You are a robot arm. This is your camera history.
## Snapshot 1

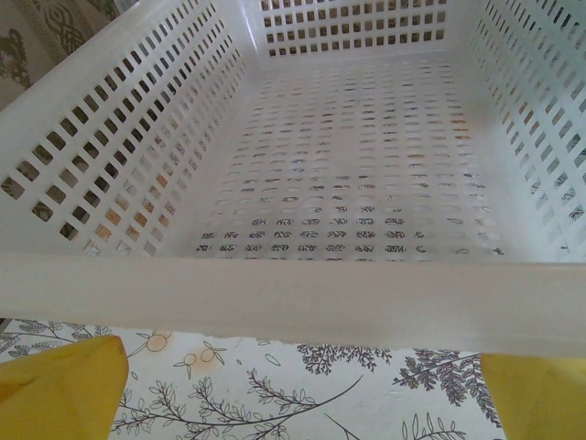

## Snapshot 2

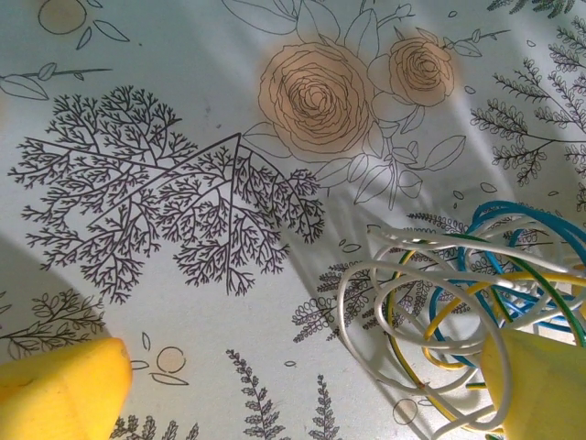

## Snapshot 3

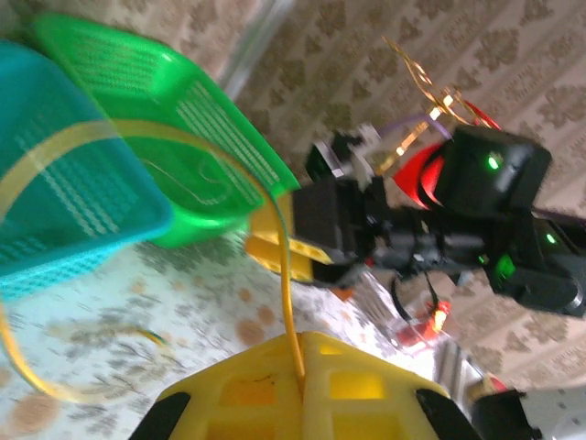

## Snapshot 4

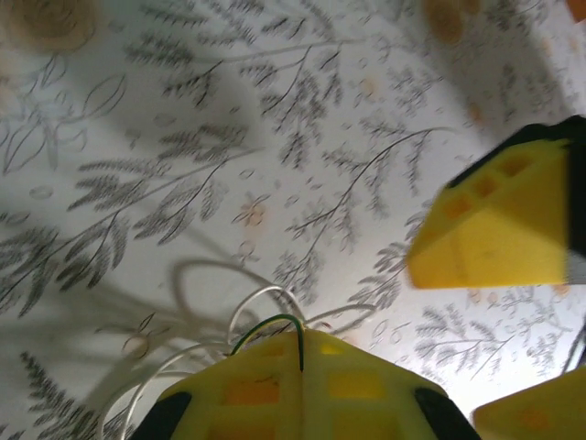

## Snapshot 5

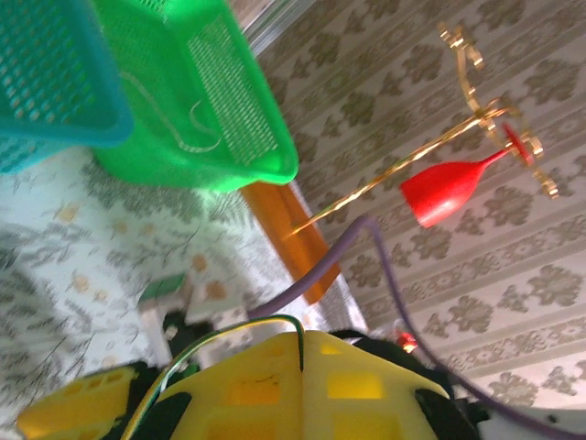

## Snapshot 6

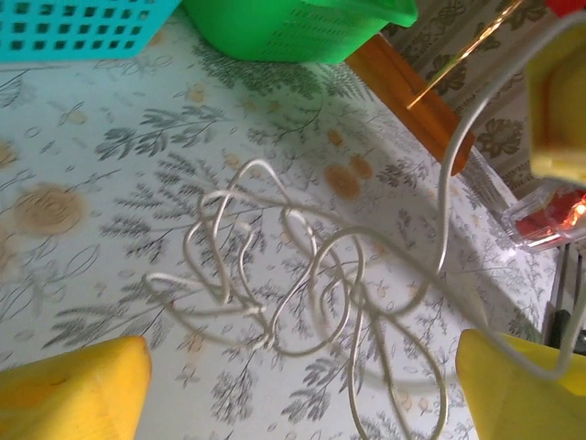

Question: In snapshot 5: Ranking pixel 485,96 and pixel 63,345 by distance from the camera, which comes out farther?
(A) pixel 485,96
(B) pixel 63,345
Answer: (A) pixel 485,96

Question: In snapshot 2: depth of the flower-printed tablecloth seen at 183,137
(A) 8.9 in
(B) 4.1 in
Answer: (B) 4.1 in

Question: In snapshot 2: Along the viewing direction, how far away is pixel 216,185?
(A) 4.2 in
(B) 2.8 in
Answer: (A) 4.2 in

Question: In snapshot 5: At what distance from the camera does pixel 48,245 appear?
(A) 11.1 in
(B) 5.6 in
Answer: (A) 11.1 in

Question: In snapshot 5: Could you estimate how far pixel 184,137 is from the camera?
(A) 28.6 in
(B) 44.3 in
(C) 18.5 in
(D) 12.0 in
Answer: (C) 18.5 in

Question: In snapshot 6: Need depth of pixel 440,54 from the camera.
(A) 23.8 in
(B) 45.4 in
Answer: (A) 23.8 in

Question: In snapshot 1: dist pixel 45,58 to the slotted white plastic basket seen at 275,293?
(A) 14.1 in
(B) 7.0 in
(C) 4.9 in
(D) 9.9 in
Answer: (A) 14.1 in

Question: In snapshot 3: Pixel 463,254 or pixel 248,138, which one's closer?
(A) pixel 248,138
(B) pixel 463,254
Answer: (B) pixel 463,254

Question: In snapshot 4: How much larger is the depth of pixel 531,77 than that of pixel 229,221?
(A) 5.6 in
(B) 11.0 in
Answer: (A) 5.6 in

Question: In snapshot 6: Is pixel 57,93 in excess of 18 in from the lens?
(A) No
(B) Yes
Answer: (A) No

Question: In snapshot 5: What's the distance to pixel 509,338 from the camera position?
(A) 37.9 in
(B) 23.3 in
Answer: (B) 23.3 in

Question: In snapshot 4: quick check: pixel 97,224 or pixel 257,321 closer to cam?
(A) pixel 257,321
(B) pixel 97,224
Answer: (B) pixel 97,224

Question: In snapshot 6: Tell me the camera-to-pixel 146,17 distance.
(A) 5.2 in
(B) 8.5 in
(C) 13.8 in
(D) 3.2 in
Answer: (B) 8.5 in

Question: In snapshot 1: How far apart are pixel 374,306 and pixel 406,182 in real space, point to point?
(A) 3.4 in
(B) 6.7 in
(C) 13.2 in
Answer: (B) 6.7 in

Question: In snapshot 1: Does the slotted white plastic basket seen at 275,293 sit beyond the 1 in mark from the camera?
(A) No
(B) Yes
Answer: (B) Yes

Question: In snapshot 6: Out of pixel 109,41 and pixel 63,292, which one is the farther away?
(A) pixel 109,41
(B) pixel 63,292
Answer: (A) pixel 109,41

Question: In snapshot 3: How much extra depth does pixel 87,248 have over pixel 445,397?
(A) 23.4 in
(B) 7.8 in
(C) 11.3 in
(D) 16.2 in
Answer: (B) 7.8 in

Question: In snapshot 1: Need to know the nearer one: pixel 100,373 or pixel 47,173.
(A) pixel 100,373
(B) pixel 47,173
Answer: (A) pixel 100,373

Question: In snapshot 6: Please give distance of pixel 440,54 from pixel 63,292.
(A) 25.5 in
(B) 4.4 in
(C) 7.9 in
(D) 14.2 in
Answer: (A) 25.5 in

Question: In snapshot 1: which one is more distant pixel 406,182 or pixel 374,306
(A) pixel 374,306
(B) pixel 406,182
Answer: (B) pixel 406,182

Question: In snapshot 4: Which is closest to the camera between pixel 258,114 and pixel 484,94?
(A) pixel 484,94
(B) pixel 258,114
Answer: (B) pixel 258,114

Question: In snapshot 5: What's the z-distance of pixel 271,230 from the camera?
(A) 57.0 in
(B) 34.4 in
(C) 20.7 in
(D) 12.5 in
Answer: (C) 20.7 in

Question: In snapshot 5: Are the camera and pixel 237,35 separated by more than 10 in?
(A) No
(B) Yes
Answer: (B) Yes

